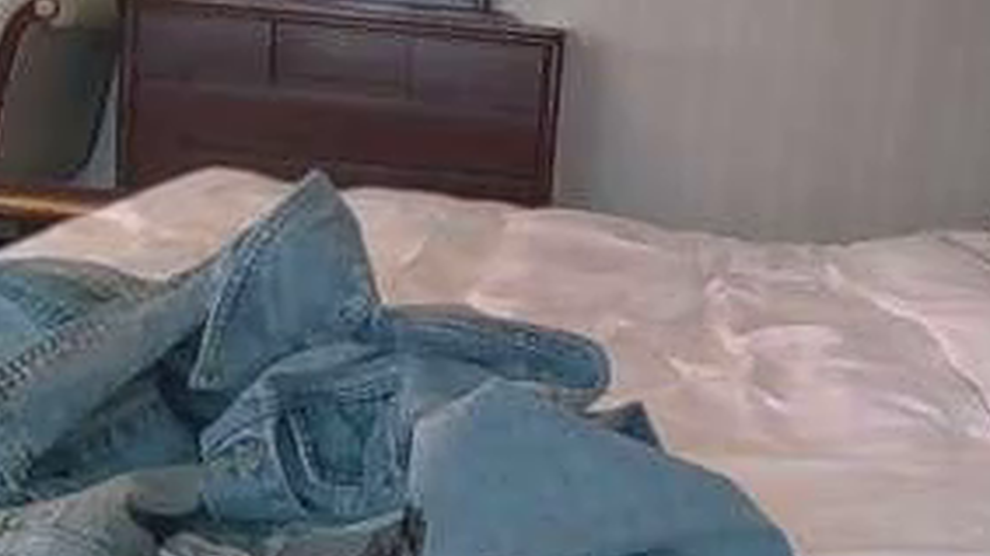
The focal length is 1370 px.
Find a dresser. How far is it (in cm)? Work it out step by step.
Location: (411, 99)
Endpoints: (124, 88), (557, 104)
Size in the image = sqrt((557 - 124)**2 + (104 - 88)**2) = 433 px
Physical size ~ 113.4 cm
Depth = focal length * physical size / size in the image = 1370 * 113.4 / 433 = 358.8 cm
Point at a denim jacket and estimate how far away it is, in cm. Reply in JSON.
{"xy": [40, 438], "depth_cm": 75.8}
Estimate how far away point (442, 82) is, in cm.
364.8
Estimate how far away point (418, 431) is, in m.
0.770
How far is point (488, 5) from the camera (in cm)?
406.7
